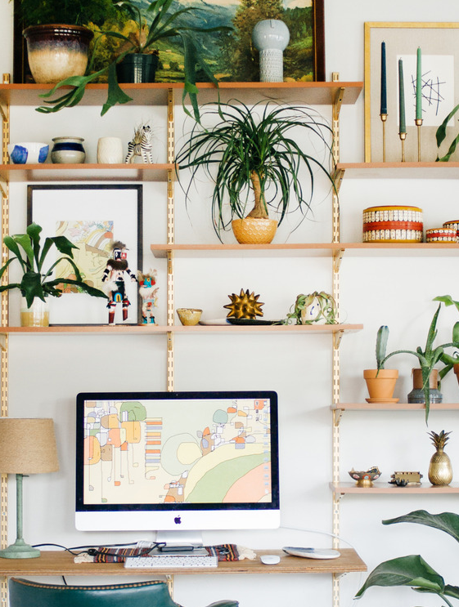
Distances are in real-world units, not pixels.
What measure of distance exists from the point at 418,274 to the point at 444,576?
3.66 ft

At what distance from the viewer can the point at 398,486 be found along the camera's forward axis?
2.61 m

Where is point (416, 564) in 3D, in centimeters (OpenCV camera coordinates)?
(59, 83, 237)

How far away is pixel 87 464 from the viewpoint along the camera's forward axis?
263 cm

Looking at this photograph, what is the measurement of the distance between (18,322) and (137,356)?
47 cm

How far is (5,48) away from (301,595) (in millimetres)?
2302

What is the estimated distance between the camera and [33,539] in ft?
9.13

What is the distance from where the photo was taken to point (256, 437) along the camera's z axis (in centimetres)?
264

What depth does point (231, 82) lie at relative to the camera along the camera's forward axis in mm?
2717

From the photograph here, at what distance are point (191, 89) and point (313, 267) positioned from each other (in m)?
0.81

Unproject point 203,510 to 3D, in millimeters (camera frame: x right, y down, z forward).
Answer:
(-89, 705, 2581)

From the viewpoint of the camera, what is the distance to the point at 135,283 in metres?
2.81

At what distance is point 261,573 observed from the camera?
2376 mm

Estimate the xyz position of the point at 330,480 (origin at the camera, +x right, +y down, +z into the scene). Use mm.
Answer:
(369, 651, 2777)

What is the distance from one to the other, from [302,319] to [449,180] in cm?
80

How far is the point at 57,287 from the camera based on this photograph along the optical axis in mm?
2826

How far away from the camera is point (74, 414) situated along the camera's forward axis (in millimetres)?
2818

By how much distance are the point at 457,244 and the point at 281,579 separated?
4.44 ft
